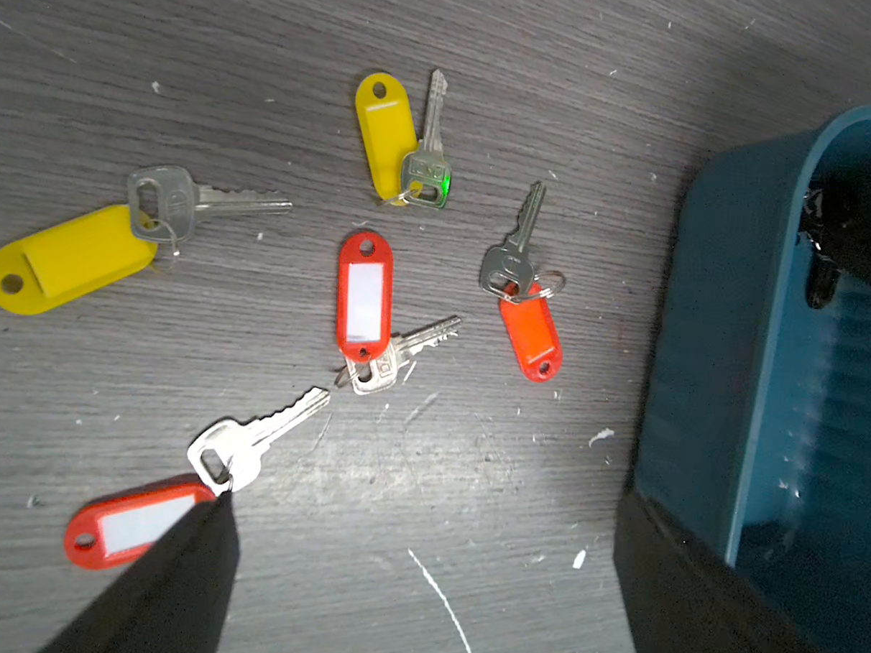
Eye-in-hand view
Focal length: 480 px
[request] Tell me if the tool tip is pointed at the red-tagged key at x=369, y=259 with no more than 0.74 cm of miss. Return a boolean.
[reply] False
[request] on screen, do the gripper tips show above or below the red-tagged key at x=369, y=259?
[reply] Below
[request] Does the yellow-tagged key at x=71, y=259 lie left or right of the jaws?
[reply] Left
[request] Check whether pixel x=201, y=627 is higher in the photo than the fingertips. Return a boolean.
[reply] False
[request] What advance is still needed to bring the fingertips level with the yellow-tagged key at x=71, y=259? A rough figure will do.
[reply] 8 cm
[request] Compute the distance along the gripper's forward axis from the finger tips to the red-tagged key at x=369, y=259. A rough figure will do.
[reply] 11 cm
